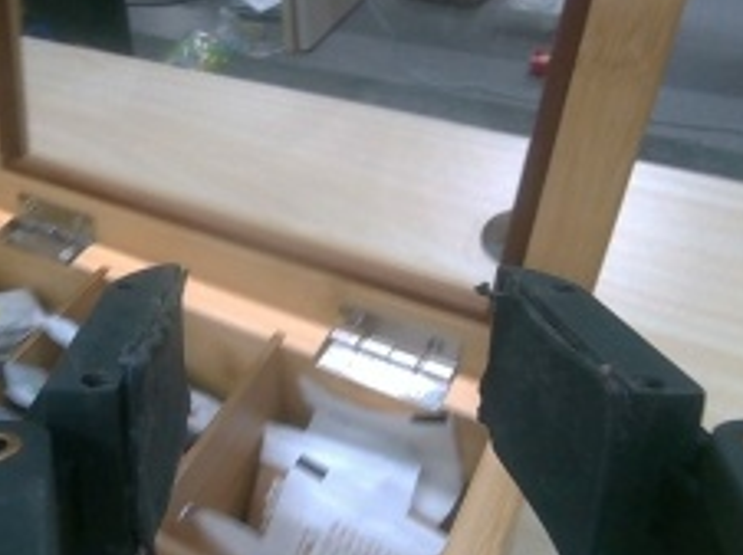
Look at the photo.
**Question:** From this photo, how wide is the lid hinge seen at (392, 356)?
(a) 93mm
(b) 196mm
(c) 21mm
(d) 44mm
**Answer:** c

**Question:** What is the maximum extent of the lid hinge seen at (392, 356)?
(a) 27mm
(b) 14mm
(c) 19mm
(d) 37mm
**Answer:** d

